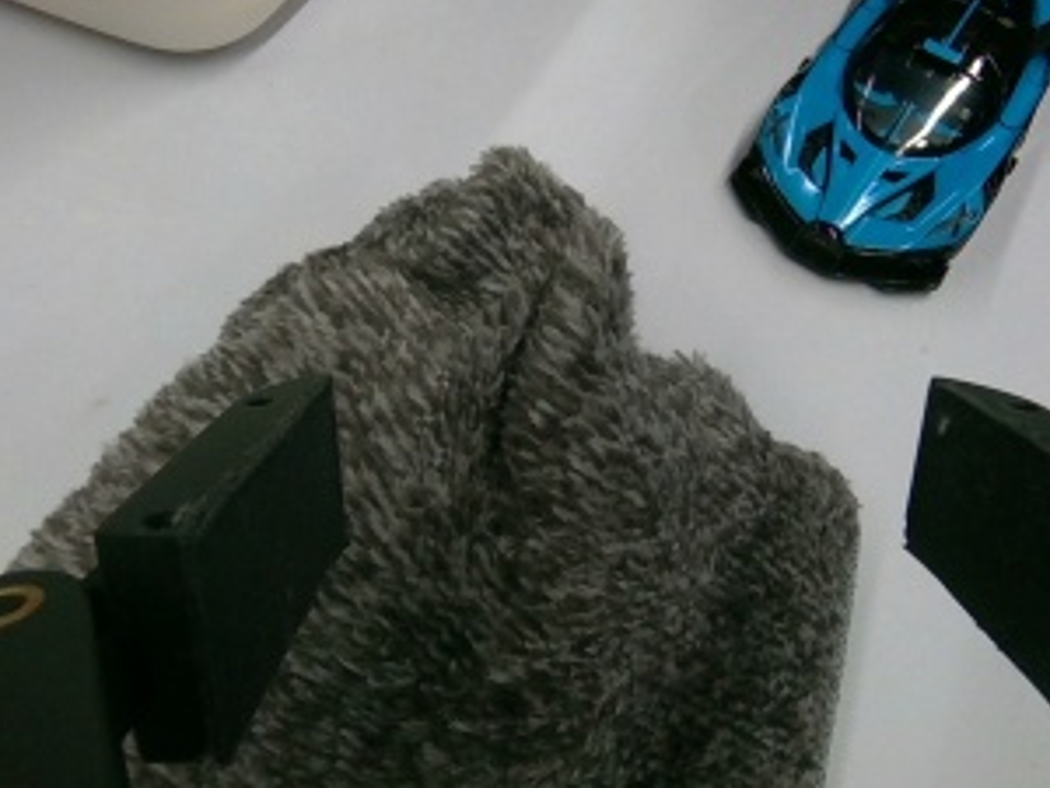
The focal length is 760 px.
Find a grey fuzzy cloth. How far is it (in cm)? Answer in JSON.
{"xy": [579, 625], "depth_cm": 11.1}
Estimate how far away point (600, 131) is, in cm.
24.1
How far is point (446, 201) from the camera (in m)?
0.150
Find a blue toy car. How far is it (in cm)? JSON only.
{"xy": [876, 166], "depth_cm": 21.1}
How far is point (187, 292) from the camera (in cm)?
20.7
